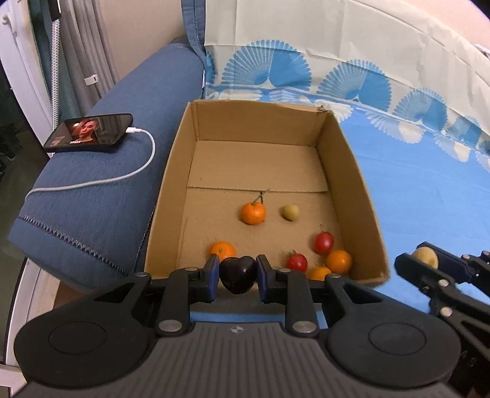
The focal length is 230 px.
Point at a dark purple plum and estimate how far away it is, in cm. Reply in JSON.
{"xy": [238, 274], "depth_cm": 13.4}
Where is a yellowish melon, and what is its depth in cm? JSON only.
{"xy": [424, 258], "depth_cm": 12.1}
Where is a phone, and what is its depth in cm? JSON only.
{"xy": [89, 132], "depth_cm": 28.5}
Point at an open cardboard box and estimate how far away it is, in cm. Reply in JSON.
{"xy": [343, 159], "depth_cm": 36.1}
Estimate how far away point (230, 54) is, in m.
0.565
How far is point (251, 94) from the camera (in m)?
0.650
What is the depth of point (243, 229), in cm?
36.9
